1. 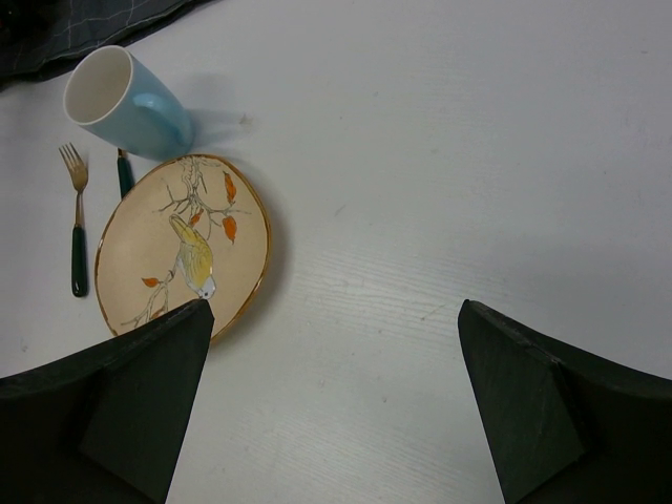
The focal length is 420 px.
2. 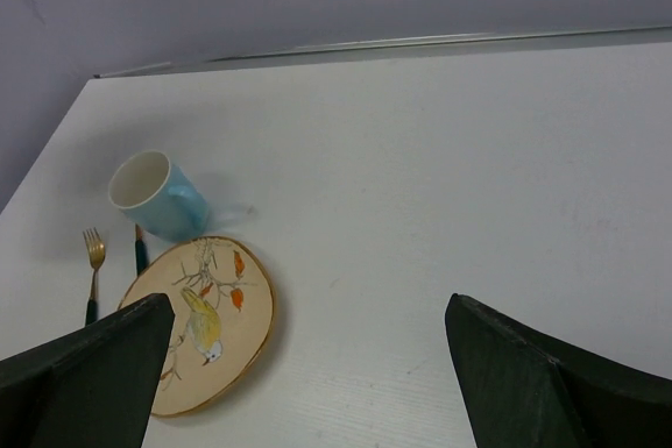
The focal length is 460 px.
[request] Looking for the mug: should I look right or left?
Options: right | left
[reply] left
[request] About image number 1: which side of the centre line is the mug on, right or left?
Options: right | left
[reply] left
